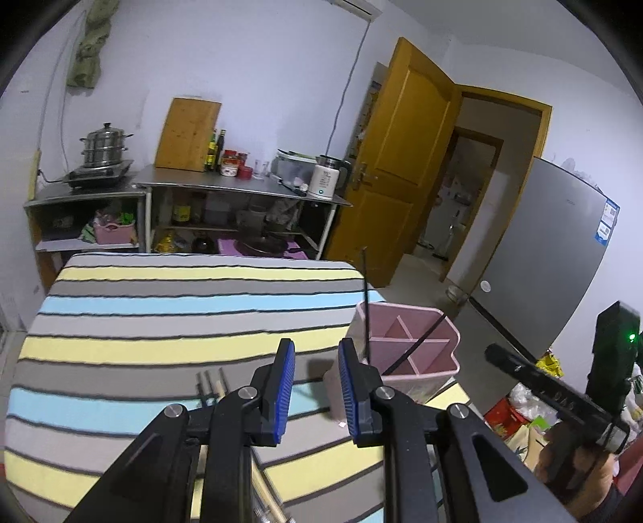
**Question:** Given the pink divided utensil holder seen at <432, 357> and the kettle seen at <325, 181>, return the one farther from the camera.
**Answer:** the kettle

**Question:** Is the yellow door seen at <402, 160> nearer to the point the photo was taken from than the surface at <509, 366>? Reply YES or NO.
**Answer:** NO

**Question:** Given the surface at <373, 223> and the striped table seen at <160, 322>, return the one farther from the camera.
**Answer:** the surface at <373, 223>

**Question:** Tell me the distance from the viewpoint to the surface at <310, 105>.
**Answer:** 1.338 metres

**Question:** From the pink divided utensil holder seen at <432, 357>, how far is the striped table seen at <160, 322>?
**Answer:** 0.415 metres

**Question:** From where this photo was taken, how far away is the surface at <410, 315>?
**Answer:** 0.324 metres

